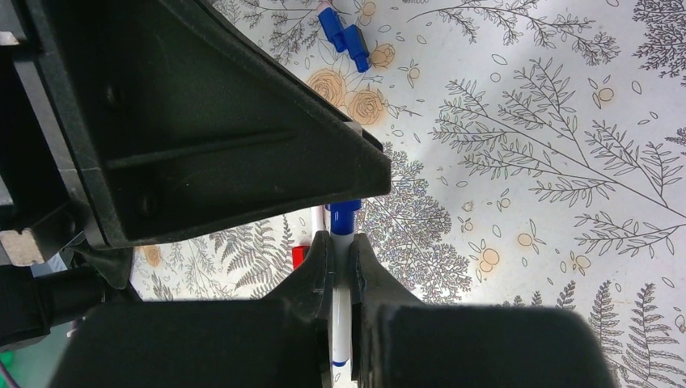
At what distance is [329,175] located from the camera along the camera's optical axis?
0.11 m

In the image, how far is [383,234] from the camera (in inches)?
10.64

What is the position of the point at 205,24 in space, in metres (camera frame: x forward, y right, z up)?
(0.084, -0.034, 0.042)

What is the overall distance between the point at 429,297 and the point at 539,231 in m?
0.09

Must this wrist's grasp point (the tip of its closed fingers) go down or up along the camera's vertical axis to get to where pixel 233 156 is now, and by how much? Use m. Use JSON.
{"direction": "up", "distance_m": 0.030}

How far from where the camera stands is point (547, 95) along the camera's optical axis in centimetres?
21.4

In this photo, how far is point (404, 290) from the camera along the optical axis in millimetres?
84

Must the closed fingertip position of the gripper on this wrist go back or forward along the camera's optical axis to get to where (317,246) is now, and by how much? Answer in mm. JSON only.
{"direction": "back", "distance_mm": 30}

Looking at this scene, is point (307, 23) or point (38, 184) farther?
point (307, 23)

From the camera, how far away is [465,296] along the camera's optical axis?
0.24 metres

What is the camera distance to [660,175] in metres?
0.19

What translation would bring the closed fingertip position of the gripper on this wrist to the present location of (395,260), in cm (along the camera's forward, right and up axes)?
(11.7, 3.8, -2.9)

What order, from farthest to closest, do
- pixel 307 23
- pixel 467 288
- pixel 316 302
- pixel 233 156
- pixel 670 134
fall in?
pixel 307 23, pixel 467 288, pixel 670 134, pixel 233 156, pixel 316 302

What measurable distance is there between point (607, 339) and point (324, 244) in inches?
7.74

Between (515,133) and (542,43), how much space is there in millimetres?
57

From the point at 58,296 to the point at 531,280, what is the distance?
0.48 meters

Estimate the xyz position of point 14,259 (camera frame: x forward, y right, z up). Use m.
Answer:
(0.075, -0.072, -0.013)

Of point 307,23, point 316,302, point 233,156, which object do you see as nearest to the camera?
point 316,302

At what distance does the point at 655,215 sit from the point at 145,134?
0.25m

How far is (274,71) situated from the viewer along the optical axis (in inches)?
3.80

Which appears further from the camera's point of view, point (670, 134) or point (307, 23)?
point (307, 23)

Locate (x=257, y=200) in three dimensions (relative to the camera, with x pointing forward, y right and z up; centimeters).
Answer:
(10.8, -2.7, -0.1)

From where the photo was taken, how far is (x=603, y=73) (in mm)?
201

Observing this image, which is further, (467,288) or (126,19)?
(467,288)

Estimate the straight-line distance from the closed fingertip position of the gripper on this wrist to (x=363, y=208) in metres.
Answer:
0.13

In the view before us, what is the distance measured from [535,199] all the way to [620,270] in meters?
0.06

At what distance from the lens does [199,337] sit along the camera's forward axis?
0.106ft
